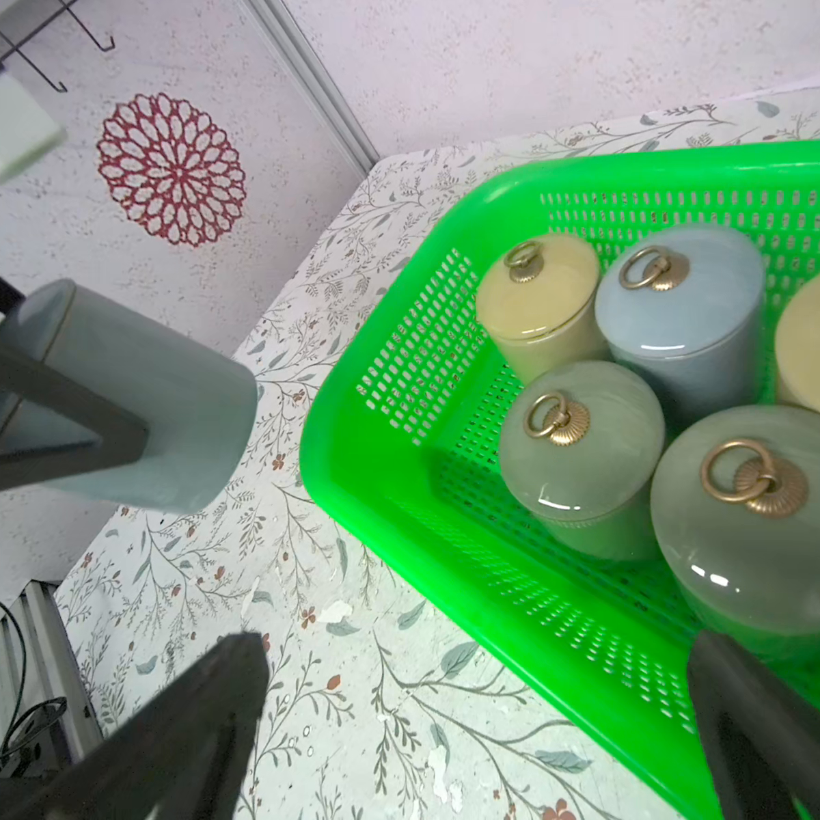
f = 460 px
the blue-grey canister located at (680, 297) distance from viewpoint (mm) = 222
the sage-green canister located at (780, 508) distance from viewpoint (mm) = 154
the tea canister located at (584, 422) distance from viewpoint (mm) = 210
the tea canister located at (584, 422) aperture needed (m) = 0.072
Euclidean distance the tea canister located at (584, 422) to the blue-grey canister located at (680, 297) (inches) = 3.0
